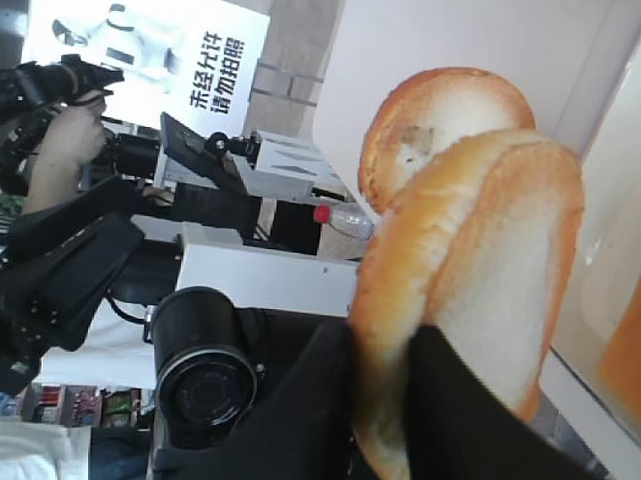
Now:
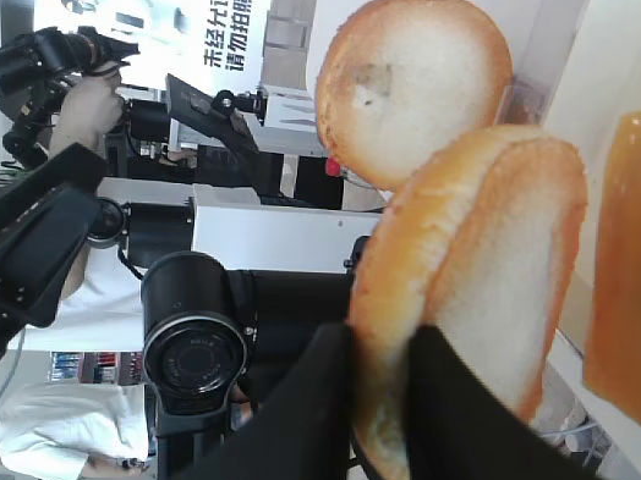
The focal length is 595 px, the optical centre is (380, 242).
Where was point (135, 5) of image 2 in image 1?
[127, 42]
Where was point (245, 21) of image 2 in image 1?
[234, 66]
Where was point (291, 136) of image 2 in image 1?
[279, 181]
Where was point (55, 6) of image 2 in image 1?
[47, 38]
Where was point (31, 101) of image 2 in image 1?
[19, 128]
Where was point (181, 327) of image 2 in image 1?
[197, 360]
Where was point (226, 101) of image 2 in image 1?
[220, 143]
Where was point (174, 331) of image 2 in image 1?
[189, 364]
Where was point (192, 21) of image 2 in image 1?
[182, 62]
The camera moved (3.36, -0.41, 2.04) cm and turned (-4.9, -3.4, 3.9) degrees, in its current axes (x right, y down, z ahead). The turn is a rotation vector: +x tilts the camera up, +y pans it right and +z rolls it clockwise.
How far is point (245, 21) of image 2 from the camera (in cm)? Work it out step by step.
Match in image 1: (234, 66)
Lens distortion: small
With the camera's turn undone = (234, 66) rotated by (4.9, 3.4, -3.9) degrees = (254, 21)
Shift in x = 254 - 245 = 9 px, too small to triangulate
Depth ≈ 261.0 cm
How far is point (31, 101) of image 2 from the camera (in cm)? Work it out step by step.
Match in image 1: (19, 128)
Lens distortion: small
With the camera's turn undone = (19, 128) rotated by (4.9, 3.4, -3.9) degrees = (51, 103)
Shift in x = 51 - 31 = 20 px
Pixels from centre = 51 - 380 = -329 px
Depth = (focal length * move right - pixels from centre * move ahead) / shift = (595 * 3.36 - (-329) * 2.04) / 20 = (1999.2 - (-671.16)) / 20 = 2670.36 / 20 = 133.5 cm
